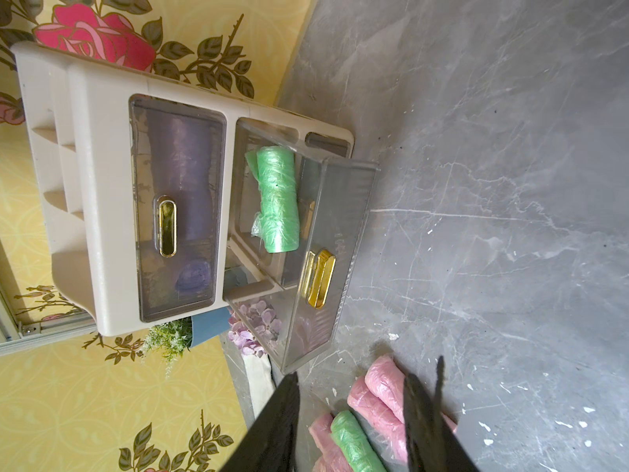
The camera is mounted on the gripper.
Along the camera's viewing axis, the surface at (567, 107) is 0.175 m out.
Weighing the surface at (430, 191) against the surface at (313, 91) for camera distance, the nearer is the surface at (430, 191).
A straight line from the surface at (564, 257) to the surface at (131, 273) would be 0.354 m long.
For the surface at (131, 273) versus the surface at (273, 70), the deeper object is the surface at (273, 70).
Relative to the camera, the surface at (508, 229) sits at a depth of 0.211 m.
